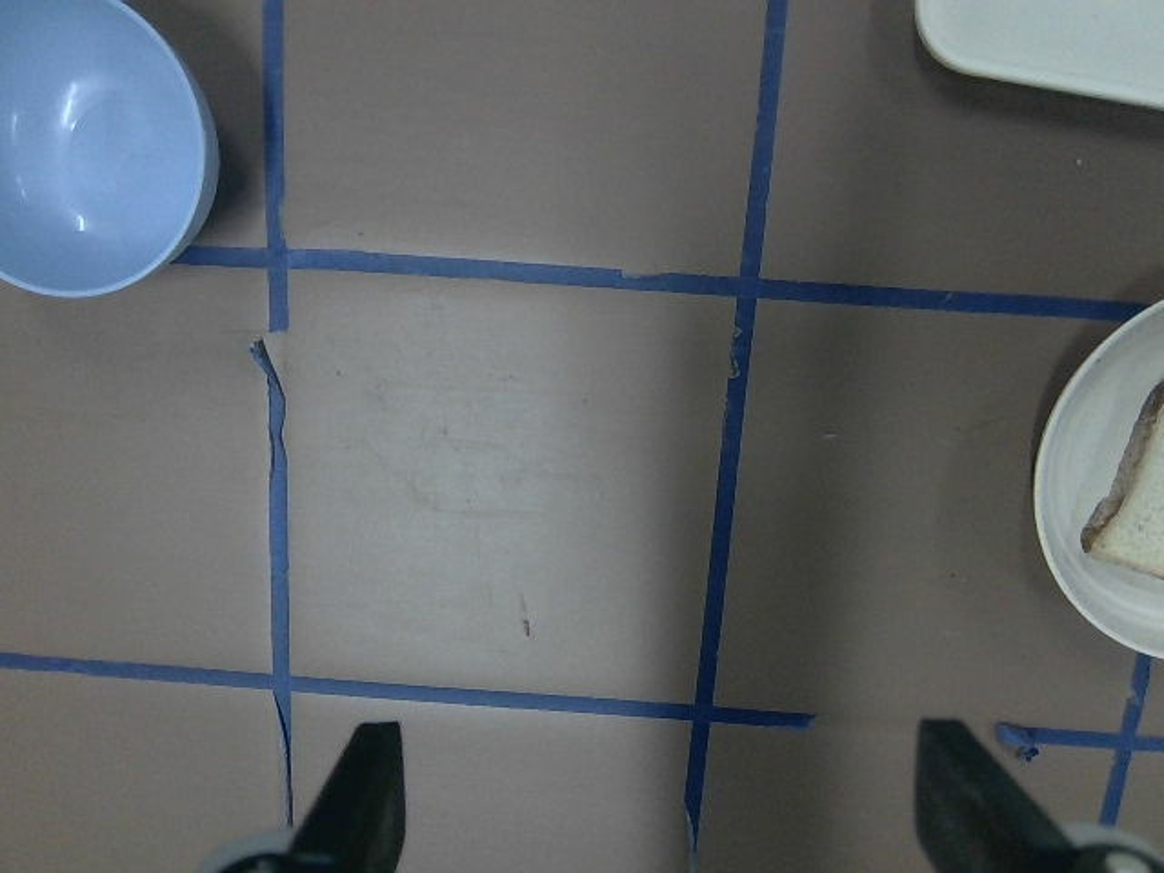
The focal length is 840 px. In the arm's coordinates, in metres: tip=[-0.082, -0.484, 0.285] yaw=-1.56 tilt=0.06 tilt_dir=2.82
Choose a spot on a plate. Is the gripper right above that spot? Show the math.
Plate: at (1097, 410)
Spot straight below the gripper: (624, 456)
Offset right in the image ≈ 0.241 m
Offset up in the image ≈ 0.022 m
Image right, in the arm's axes = (cos(yaw), sin(yaw)) = (cos(-1.56), sin(-1.56)) = (0.011, -1.000)
Image up, in the arm's axes = (-sin(yaw), cos(yaw)) = (1.000, 0.011)
Move = offset right × image right + offset up × image up = 0.241 × (0.011, -1.000) + 0.022 × (1.000, 0.011) = (0.025, -0.241) m
Target = tip + move = (-0.082, -0.484) + (0.025, -0.241) = (-0.057, -0.725) m
Length of the move = √(0.025² + (-0.241)²) = 0.242 m
Lined up (within 0.02 m)? 0.242 ≥ 0.02, so no
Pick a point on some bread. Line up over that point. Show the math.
Bread: at (1124, 526)
Spot straight below the gripper: (624, 456)
Offset right in the image ≈ 0.252 m
Offset up in the image ≈ -0.036 m
Image right, in the arm's axes = (cos(yaw), sin(yaw)) = (cos(-1.56), sin(-1.56)) = (0.011, -1.000)
Image up, in the arm's axes = (-sin(yaw), cos(yaw)) = (1.000, 0.011)
Move = offset right × image right + offset up × image up = 0.252 × (0.011, -1.000) + (-0.036) × (1.000, 0.011) = (-0.033, -0.252) m
Target = tip + move = (-0.082, -0.484) + (-0.033, -0.252) = (-0.115, -0.736) m
Length of the move = √((-0.033)² + (-0.252)²) = 0.254 m
Lined up to begin with (within 0.02 m)? 0.254 ≥ 0.02, so no
